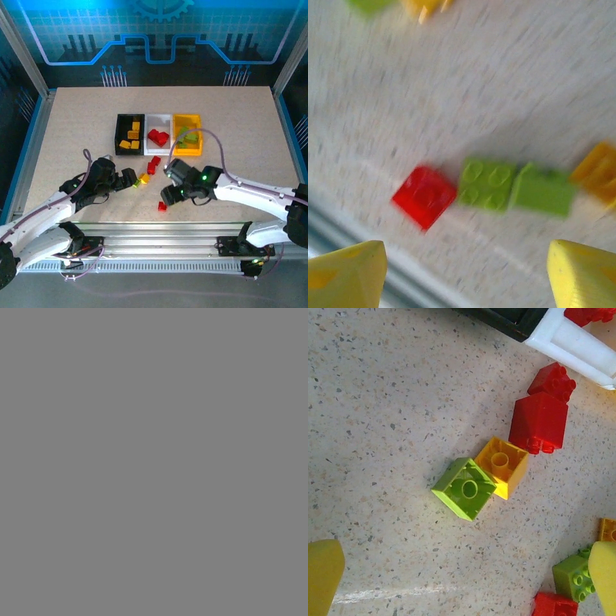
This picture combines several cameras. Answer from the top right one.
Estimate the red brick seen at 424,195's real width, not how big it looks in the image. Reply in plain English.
Just about 1.4 inches.
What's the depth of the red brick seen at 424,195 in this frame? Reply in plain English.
Close to 6.4 inches.
